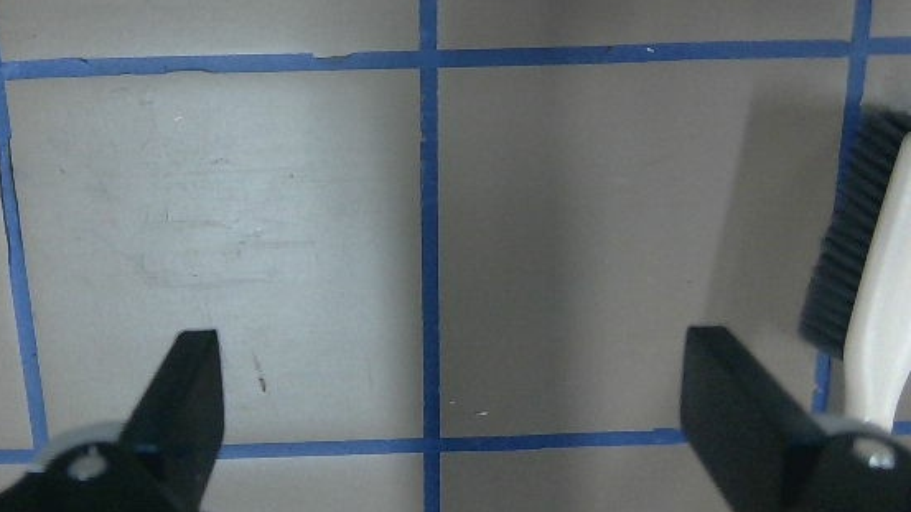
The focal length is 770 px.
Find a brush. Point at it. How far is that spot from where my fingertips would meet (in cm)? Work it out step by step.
Where the fingertips would meet: at (452, 342), depth ≈ 15.9 cm
Brush: at (857, 305), depth ≈ 41.2 cm
Ahead = object depth − fingertip depth = 41.2 − 15.9 = 25.3 cm
Right of the fingertips ≈ 23.5 cm
Down from the fingertips ≈ 4.2 cm
Distance = √(ahead² + right² + down²) = √(25.3² + 23.5² + 4.2²) = 34.8 cm
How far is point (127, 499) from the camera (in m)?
0.09
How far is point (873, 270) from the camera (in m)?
0.40
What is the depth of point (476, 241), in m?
0.45
